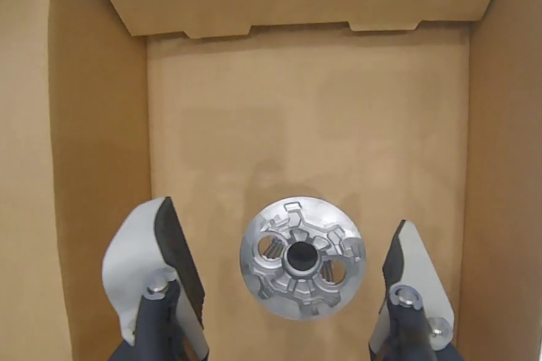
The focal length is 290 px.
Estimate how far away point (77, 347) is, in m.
0.144
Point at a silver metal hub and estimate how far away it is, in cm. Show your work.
Position in the image: (302, 258)
Edges: (302, 197), (302, 319)
Span in pixels = 319 - 197 = 122 px
Actual span ≈ 5.8 cm
Distance from the camera = focal length · actual span / span in pixels = 290 · 5.8 / 122 = 13.8 cm
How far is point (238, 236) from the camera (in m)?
0.192
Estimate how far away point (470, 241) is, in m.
0.168
